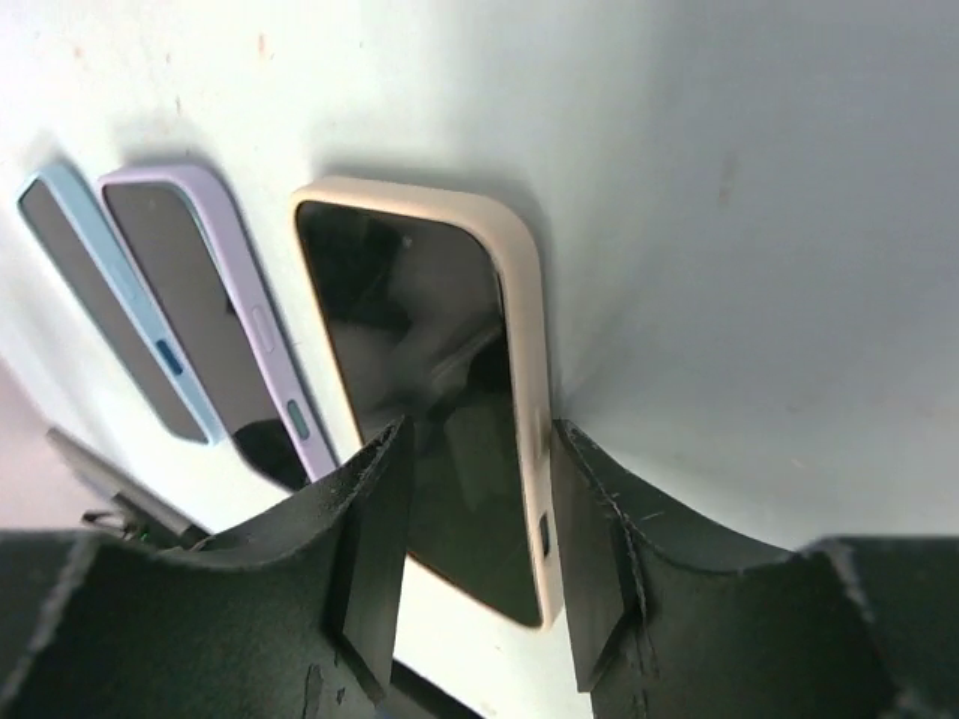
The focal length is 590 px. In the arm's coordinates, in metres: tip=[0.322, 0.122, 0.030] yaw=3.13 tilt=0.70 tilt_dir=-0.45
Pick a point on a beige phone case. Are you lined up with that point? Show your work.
Beige phone case: at (481, 216)
Where the gripper would land if it went straight down: (484, 426)
Gap right in the image ≈ -0.001 m
Gap up in the image ≈ 0.056 m
Image right, in the arm's axes = (cos(yaw), sin(yaw)) = (cos(3.13), sin(3.13)) = (-1.000, 0.012)
Image up, in the arm's axes = (-sin(yaw), cos(yaw)) = (-0.012, -1.000)
Move = gap right × image right + gap up × image up = -0.001 × (-1.000, 0.012) + 0.056 × (-0.012, -1.000) = (0.000, -0.056) m
Target = tip + move = (0.322, 0.122) + (0.000, -0.056) = (0.322, 0.066) m
Length of the move = √(0.000² + (-0.056)²) = 0.056 m
Lined up (within 0.02 m)? 0.056 ≥ 0.02, so no
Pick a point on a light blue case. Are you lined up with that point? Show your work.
Light blue case: at (65, 183)
Where the gripper would land if it went straight down: (484, 426)
Gap right in the image ≈ -0.230 m
Gap up in the image ≈ 0.020 m
Image right, in the arm's axes = (cos(yaw), sin(yaw)) = (cos(3.13), sin(3.13)) = (-1.000, 0.012)
Image up, in the arm's axes = (-sin(yaw), cos(yaw)) = (-0.012, -1.000)
Move = gap right × image right + gap up × image up = -0.230 × (-1.000, 0.012) + 0.020 × (-0.012, -1.000) = (0.230, -0.023) m
Target = tip + move = (0.322, 0.122) + (0.230, -0.023) = (0.552, 0.099) m
Length of the move = √(0.230² + (-0.023)²) = 0.231 m
Lined up (within 0.02 m)? 0.231 ≥ 0.02, so no
